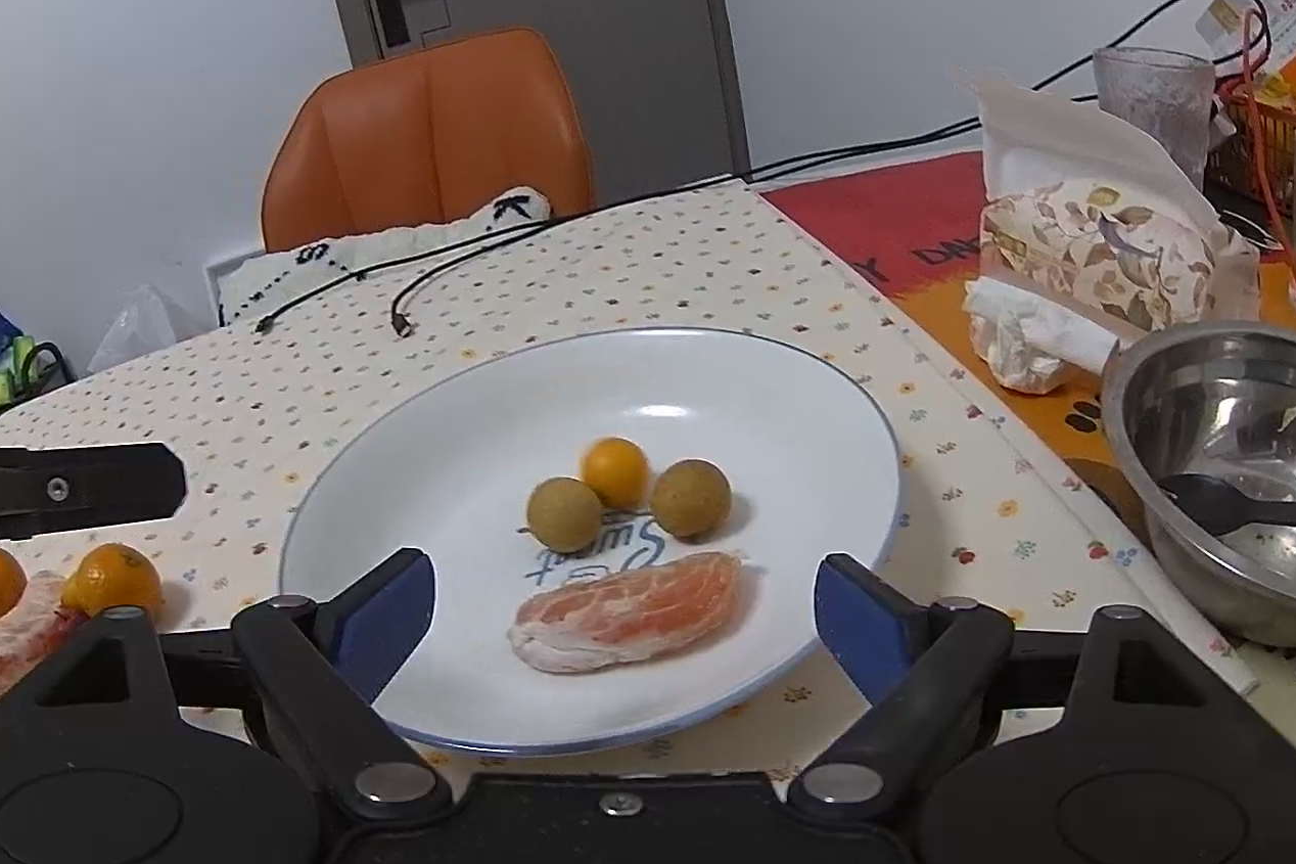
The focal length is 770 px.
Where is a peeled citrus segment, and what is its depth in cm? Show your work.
Location: (629, 610)
Opposite edges: (621, 573), (641, 664)
Apparent span = sqrt((641 - 621)^2 + (664 - 573)^2) = 93 px
Real span ≈ 2.7 cm
Depth = focal length * real span / apparent span = 770 * 2.7 / 93 = 22.4 cm
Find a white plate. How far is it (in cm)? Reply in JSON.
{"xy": [413, 480], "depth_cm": 29.3}
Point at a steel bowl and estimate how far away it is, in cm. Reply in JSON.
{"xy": [1274, 480], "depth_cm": 19.5}
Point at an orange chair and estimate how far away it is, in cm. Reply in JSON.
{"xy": [423, 134], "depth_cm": 95.9}
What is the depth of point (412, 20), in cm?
154.1
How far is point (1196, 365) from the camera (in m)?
0.22
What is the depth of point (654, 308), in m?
0.44
